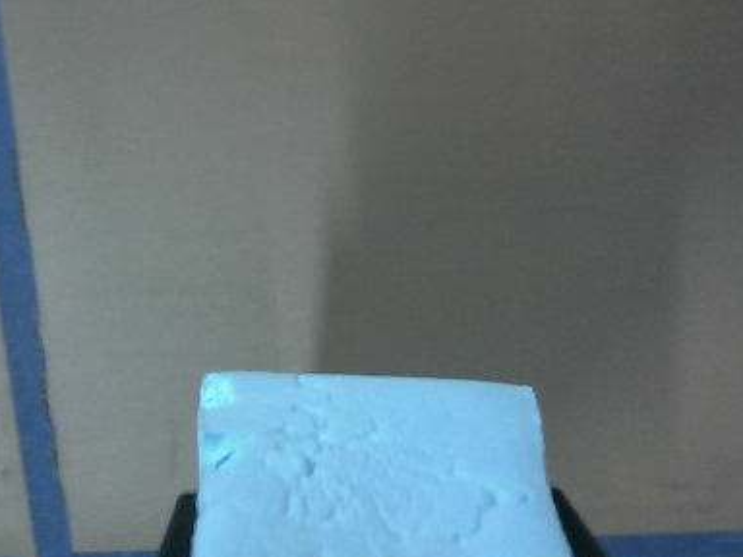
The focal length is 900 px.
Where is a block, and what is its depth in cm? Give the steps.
Pixel: (382, 538)
Opposite edges: (196, 526), (558, 526)
Size in the image = 558 − 196 = 362 px
Real size ≈ 5.5 cm
Depth = focal length × real size / size in the image = 900 × 5.5 / 362 = 13.7 cm
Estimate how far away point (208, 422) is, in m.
0.15
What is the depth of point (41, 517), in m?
0.23
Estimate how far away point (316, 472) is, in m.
0.14
